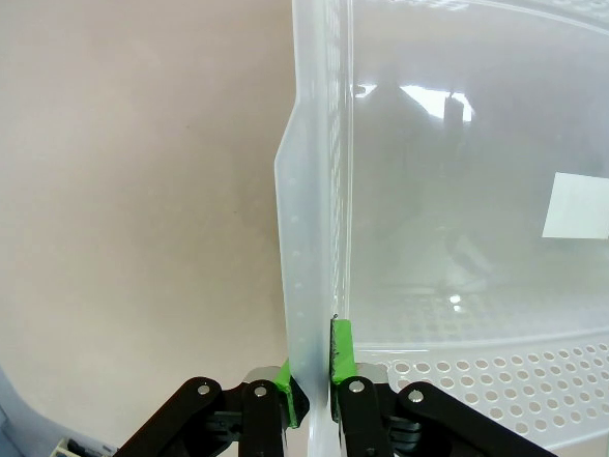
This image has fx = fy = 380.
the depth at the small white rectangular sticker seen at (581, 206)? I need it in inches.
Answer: 6.6 in
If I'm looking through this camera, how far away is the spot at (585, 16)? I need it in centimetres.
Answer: 12.4 cm
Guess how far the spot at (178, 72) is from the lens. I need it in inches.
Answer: 7.0 in
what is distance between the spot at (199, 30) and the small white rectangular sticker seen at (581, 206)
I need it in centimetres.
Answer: 22.4 cm
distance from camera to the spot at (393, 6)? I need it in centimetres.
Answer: 15.0 cm
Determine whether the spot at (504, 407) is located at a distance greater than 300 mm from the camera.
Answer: Nope
